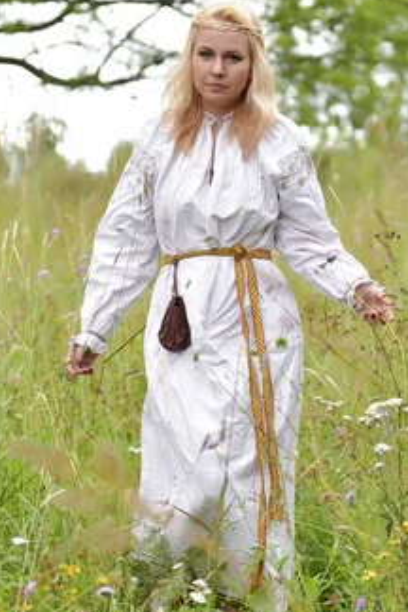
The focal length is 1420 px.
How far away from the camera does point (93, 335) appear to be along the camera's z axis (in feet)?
12.5

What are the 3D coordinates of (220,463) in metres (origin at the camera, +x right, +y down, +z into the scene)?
(0.04, 0.39, 3.55)

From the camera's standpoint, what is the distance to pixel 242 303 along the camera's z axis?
3.62m

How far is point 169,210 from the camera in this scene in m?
3.72

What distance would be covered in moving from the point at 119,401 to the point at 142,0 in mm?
6402

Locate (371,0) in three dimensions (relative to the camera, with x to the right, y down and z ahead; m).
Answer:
(1.23, -2.25, 10.49)

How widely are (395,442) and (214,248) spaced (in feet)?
2.63

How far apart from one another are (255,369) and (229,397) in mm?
101

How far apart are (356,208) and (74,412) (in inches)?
122

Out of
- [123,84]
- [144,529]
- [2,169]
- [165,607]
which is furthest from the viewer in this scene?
[123,84]

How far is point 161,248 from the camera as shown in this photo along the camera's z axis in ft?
12.8

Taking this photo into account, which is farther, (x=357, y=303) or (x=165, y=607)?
(x=357, y=303)

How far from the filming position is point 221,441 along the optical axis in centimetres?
347

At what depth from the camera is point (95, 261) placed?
3.89m

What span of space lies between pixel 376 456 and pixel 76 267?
2.21 meters

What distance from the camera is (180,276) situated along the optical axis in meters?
3.71

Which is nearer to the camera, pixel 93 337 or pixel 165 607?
pixel 165 607

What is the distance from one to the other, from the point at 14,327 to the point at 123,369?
0.50 metres

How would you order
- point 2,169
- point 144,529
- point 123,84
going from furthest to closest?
point 123,84 → point 2,169 → point 144,529

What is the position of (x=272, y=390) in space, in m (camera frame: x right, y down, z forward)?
(0.17, 0.21, 3.60)

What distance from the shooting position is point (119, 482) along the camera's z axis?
239cm

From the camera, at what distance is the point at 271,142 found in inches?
147

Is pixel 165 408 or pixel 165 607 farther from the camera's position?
pixel 165 408
